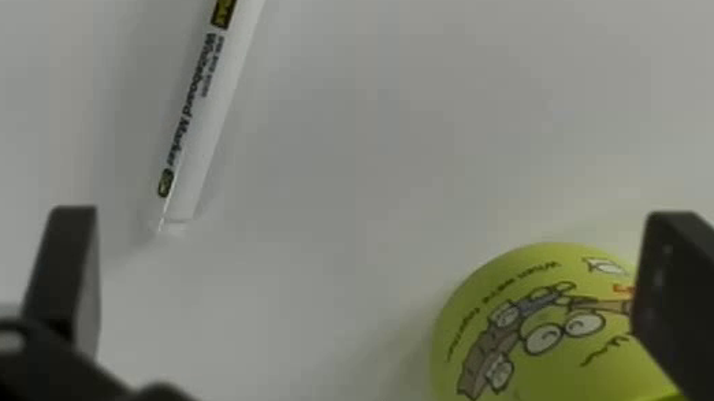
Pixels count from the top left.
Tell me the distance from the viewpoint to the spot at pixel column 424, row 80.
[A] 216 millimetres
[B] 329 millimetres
B
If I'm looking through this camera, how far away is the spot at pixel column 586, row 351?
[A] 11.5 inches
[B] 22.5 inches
A
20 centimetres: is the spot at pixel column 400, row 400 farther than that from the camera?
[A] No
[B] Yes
B
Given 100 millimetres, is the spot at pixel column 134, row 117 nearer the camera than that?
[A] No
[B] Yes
A
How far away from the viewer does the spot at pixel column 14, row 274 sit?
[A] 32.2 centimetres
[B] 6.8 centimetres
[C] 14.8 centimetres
A
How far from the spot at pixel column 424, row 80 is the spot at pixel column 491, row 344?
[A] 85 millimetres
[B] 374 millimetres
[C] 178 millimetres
A
